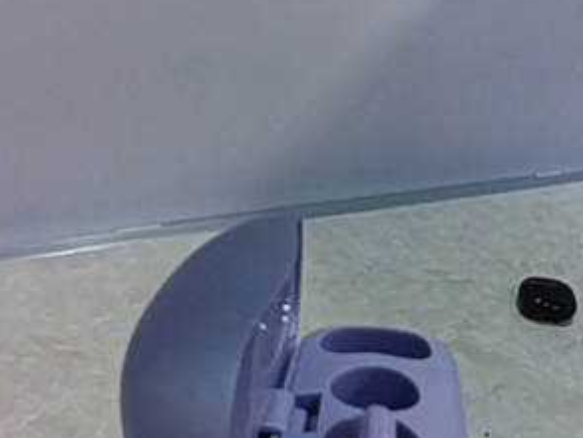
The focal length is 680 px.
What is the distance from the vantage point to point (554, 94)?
0.77 meters

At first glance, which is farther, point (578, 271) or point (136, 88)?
point (578, 271)

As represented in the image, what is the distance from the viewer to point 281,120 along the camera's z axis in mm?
634

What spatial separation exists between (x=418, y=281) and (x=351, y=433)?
523 millimetres

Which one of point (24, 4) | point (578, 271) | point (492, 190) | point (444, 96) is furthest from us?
point (492, 190)

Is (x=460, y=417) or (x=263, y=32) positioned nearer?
(x=460, y=417)

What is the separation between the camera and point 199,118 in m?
0.60

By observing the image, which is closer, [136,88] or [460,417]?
[460,417]

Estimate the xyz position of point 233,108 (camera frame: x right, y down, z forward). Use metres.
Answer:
(-0.053, -0.099, 0.606)

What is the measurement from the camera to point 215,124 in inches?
23.97

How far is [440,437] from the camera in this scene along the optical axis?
87mm

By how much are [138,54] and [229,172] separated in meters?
0.15

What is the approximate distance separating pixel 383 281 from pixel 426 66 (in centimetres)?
23.0

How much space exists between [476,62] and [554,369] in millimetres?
339

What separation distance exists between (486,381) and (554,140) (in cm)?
42.4

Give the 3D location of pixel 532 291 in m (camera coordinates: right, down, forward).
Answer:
(0.214, 0.066, 0.577)

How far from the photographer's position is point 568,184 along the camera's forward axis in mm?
800

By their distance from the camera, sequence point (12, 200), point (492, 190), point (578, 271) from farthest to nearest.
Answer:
1. point (492, 190)
2. point (578, 271)
3. point (12, 200)

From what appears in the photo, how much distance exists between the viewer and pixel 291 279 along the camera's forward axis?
9.1cm

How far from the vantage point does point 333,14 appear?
59.3 centimetres

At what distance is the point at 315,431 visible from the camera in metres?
0.09

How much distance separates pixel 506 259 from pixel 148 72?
38.1 cm

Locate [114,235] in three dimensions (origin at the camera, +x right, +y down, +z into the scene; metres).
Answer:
(-0.162, 0.016, 0.606)
